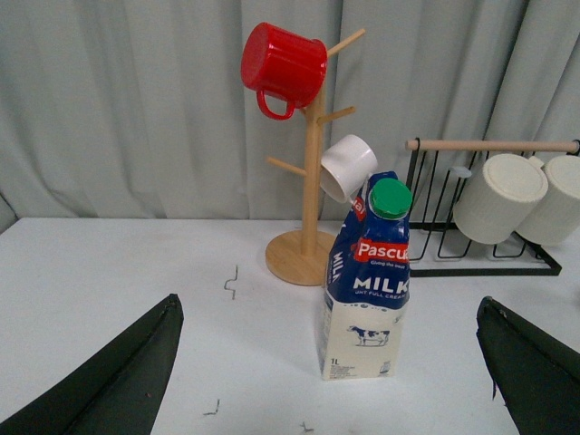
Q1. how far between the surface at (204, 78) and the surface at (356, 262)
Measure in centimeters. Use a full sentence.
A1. The actual distance between the surface at (204, 78) and the surface at (356, 262) is close to 34.6 cm.

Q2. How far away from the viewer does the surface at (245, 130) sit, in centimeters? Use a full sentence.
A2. Looking through the camera, the surface at (245, 130) is about 52.0 cm away.

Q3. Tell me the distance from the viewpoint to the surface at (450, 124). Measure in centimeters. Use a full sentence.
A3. Looking through the camera, the surface at (450, 124) is about 52.5 cm away.

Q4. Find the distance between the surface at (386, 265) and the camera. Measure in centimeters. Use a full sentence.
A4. The range from the camera to the surface at (386, 265) is 27.6 cm.

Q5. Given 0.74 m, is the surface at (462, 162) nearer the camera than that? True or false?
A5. True

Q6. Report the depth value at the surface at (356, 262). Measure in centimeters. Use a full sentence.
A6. Along the camera's viewing axis, the surface at (356, 262) is 28.0 cm out.

